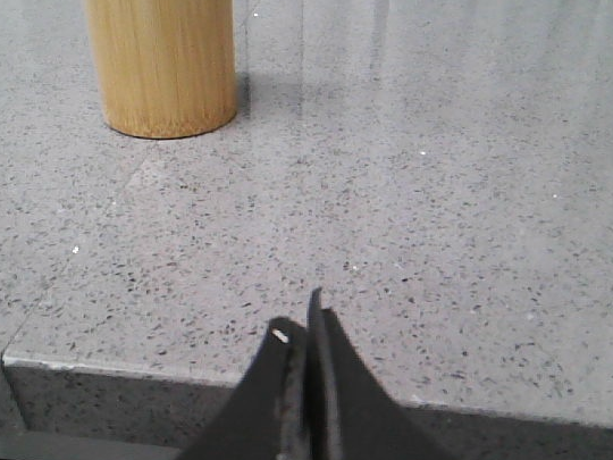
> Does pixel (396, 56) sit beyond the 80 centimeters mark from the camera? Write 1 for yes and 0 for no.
0
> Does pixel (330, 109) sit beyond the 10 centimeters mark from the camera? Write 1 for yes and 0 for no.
1
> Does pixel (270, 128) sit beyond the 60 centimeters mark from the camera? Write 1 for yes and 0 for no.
0
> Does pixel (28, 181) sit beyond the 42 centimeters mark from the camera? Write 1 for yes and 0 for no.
0
